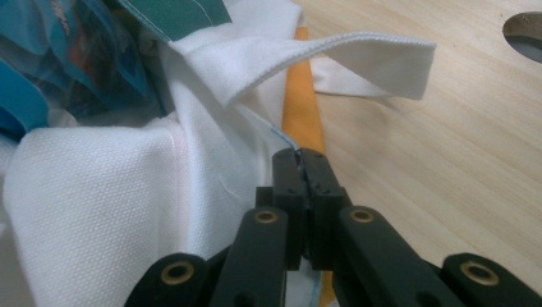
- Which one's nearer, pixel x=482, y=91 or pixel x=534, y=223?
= pixel x=534, y=223
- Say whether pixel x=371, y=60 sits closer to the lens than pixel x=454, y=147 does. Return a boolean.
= True
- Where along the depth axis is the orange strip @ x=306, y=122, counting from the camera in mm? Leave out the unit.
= 132
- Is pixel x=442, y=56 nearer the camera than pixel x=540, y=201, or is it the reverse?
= pixel x=540, y=201
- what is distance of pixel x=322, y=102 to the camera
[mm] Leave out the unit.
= 152
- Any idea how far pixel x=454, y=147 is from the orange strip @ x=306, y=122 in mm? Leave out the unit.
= 72
